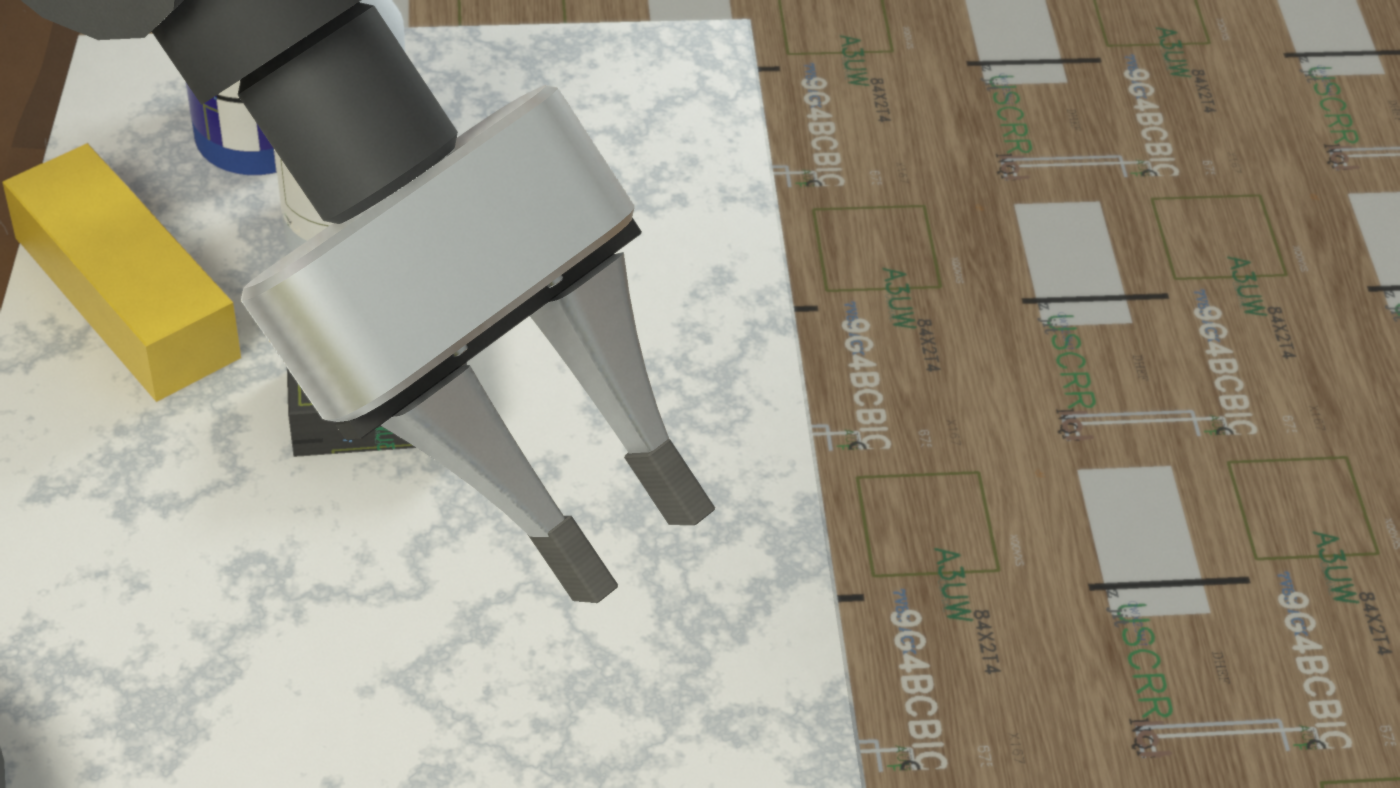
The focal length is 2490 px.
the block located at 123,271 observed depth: 1.02 m
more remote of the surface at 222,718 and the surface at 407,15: The surface at 407,15
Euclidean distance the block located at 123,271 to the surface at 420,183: 0.38 m
